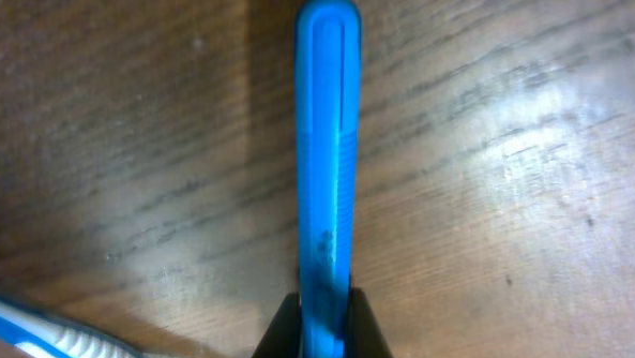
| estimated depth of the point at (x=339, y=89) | 6.1 cm. |
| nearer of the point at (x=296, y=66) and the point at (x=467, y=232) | The point at (x=296, y=66). |
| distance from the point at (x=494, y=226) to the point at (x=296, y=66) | 6.3 cm. |
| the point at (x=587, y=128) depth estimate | 7.3 cm. |
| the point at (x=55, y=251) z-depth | 8.6 cm. |
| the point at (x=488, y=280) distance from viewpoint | 9.9 cm. |
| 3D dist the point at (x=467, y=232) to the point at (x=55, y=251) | 10.5 cm. |
